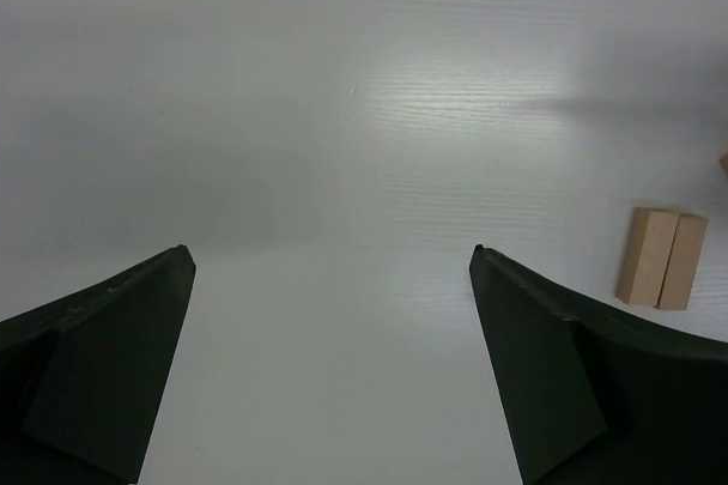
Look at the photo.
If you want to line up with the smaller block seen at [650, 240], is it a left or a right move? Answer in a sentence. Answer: To line up with the smaller block seen at [650, 240], the gripper must shift right.
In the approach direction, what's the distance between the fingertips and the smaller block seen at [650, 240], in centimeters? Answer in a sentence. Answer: The fingertips would draw level with the smaller block seen at [650, 240] after a forward move of 11.5 centimeters.
